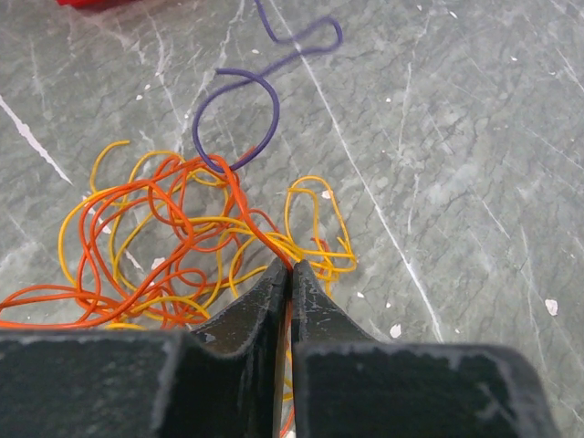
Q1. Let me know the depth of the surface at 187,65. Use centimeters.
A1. 29.0 centimeters

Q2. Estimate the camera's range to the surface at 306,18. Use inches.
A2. 12.8 inches

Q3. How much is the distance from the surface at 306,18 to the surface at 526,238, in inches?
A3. 9.5 inches

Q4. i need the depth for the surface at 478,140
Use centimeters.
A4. 29.1 centimeters

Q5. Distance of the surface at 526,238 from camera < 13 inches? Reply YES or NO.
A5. YES

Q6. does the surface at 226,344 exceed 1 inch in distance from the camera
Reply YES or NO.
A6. YES

